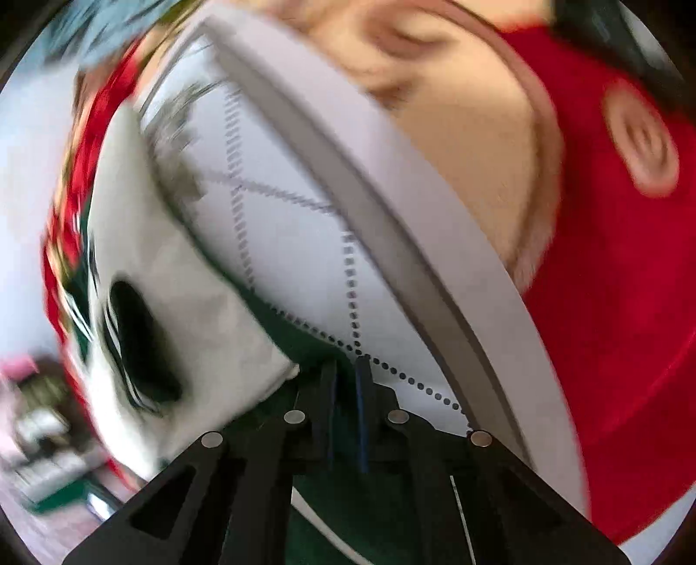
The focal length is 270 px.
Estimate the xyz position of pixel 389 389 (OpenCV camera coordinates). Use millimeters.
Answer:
(13, 30, 81)

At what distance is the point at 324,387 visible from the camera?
8.1 cm

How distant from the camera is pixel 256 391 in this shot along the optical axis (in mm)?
96

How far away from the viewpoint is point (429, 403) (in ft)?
0.300

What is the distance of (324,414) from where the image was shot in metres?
0.070

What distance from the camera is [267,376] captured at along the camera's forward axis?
9.6cm

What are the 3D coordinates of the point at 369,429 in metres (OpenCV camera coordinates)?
(0.006, 0.035, 0.064)

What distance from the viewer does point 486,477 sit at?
4.4cm

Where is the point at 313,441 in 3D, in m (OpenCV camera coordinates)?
(-0.009, 0.037, 0.061)

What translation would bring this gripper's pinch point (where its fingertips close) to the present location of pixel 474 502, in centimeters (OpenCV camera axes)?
(2.8, 1.1, -8.6)

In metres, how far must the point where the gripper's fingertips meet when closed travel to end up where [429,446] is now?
0.077

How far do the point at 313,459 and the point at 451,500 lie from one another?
0.110 ft

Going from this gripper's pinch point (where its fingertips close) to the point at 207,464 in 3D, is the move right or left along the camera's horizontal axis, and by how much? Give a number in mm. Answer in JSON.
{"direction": "left", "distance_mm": 33}

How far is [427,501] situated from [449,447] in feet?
0.071

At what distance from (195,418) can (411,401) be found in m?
0.096

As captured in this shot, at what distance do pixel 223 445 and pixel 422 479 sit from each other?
4.7 centimetres

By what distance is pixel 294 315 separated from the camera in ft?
0.348

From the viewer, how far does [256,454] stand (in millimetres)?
51

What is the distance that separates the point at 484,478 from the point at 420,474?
0.015m

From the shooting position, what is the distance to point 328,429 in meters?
0.065
